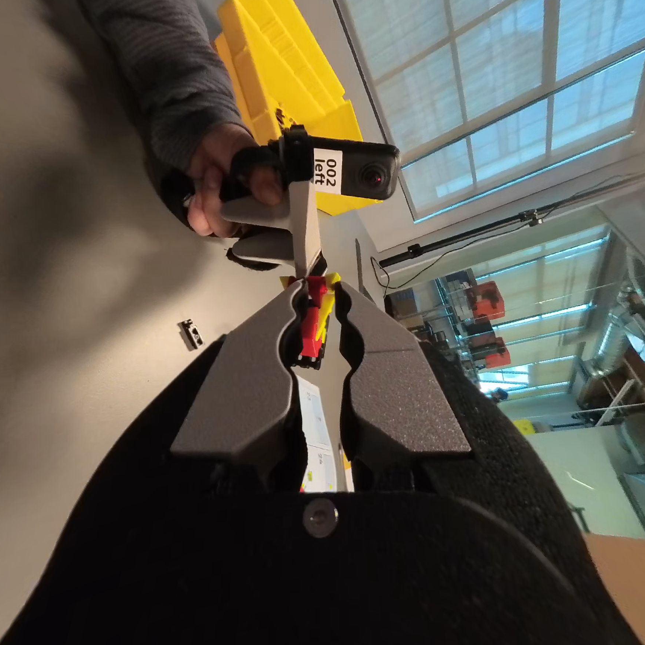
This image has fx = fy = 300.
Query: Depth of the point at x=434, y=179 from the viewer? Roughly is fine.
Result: Looks like 3.1 m.
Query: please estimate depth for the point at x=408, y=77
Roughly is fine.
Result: I'd say 2.4 m.
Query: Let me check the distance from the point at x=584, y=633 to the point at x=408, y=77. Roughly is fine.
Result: It's about 3.2 m.
